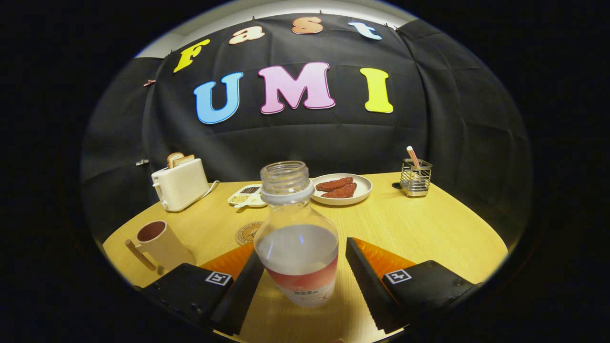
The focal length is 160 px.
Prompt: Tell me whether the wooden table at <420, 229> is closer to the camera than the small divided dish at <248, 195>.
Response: Yes

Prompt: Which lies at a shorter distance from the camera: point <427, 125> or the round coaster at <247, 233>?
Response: The round coaster at <247, 233>

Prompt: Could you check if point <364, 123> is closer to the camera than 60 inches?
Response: Yes

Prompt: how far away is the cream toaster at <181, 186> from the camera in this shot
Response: 15 inches

